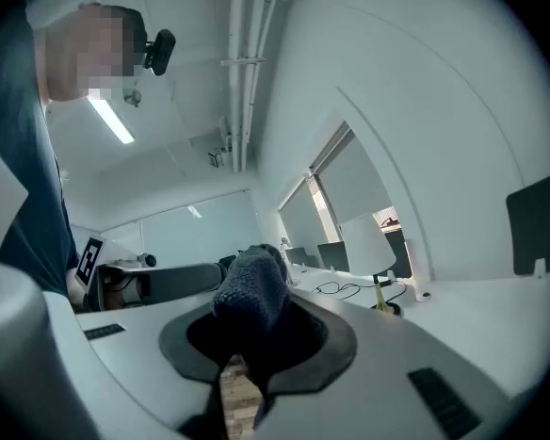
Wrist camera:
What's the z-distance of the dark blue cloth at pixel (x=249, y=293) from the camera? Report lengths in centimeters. ~6.1 centimeters.
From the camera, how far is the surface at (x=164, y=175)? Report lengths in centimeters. ~276.9 centimeters.
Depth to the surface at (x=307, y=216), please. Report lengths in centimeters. ~186.2 centimeters.
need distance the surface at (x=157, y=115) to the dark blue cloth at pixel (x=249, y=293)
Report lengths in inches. ~138.6 inches.
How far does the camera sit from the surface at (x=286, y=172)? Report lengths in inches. ~67.6 inches.
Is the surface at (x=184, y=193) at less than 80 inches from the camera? No.
